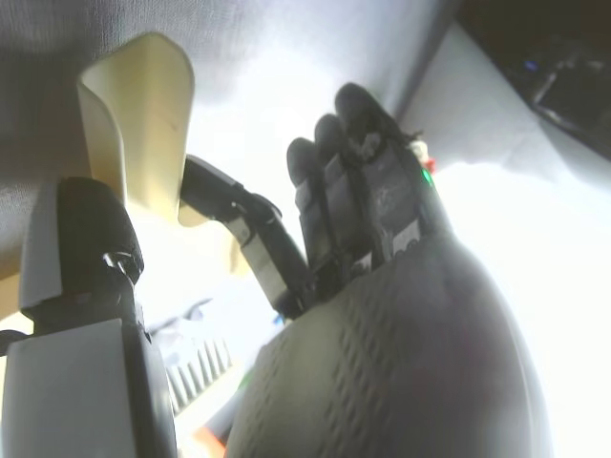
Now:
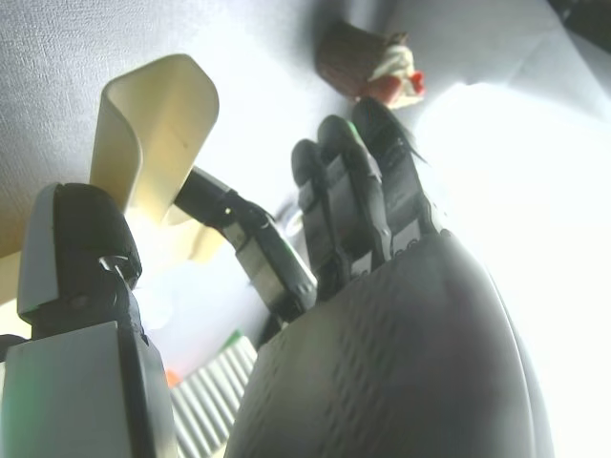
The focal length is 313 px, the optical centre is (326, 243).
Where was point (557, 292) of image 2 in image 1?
[548, 334]
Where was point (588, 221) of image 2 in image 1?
[570, 274]
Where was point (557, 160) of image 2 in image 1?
[541, 224]
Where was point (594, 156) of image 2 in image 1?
[570, 223]
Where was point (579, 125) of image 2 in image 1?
[557, 199]
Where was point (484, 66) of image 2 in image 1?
[481, 151]
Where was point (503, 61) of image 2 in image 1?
[496, 149]
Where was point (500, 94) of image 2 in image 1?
[494, 173]
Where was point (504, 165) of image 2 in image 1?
[499, 226]
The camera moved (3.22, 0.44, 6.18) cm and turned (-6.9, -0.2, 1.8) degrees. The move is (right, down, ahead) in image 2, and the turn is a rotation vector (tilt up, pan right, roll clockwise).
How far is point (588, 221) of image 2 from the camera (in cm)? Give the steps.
In image 1: (570, 274)
Lens distortion: small
Without the rotation = (570, 274) rotated by (6.9, 0.2, -1.8) degrees = (571, 229)
Shift in x = 571 - 588 = -17 px
Pixels from centre = 571 - 326 = 245 px
Depth = (focal length * move right - pixels from centre * move ahead) / shift = (313 * 3.22 - 245 * 6.18) / (-17) = (1007.86 - 1514.1) / (-17) = -506.24 / (-17) = 29.8 cm
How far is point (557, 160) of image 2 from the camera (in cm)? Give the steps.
In image 1: (541, 224)
Lens distortion: small
Without the rotation = (541, 224) rotated by (6.9, 0.2, -1.8) degrees = (545, 179)
Shift in y = 179 - 160 = 19 px
Pixels from centre = 179 - 243 = -64 px
Depth = (focal length * move down - pixels from centre * move ahead) / shift = (313 * 0.44 - (-64) * 6.18) / 19 = (137.72 - (-395.52)) / 19 = 533.24 / 19 = 28.1 cm
